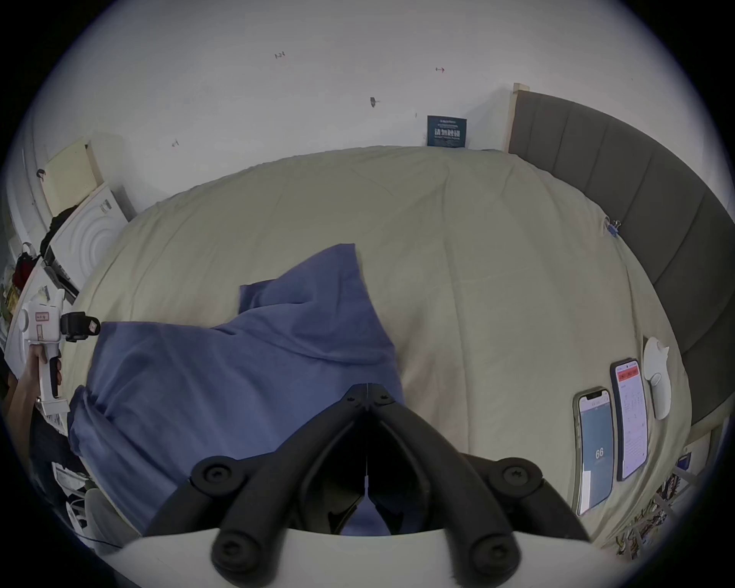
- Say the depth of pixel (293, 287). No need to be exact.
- I'd estimate 25 centimeters.
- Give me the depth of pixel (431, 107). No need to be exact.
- The depth is 65 centimeters.
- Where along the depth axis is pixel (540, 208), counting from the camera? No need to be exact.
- 34 centimeters.
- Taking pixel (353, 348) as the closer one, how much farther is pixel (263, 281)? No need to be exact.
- 7 centimeters more distance.
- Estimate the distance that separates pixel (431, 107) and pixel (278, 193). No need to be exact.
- Around 73 centimeters, point to point.
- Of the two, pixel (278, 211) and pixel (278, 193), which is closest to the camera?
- It's pixel (278, 211).
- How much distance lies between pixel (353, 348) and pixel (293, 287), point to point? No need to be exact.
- Around 11 centimeters, point to point.
